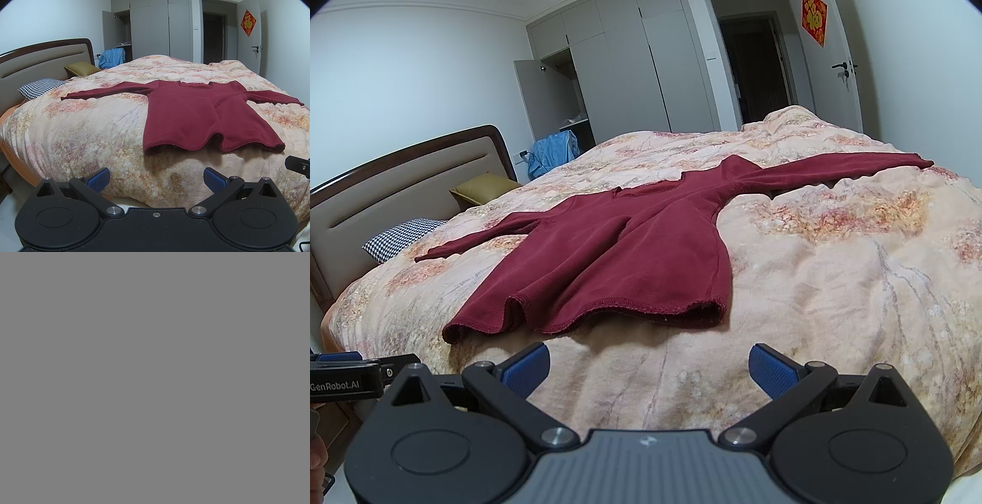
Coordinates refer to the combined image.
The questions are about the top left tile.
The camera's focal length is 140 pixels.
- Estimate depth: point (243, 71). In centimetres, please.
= 101.9
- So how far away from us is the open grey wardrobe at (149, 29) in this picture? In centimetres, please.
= 244.5
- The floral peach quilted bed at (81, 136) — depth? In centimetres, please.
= 32.7
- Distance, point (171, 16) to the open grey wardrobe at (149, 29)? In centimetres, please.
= 55.5
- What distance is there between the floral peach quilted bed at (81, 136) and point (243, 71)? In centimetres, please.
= 128.8
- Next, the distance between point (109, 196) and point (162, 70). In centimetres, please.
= 105.8
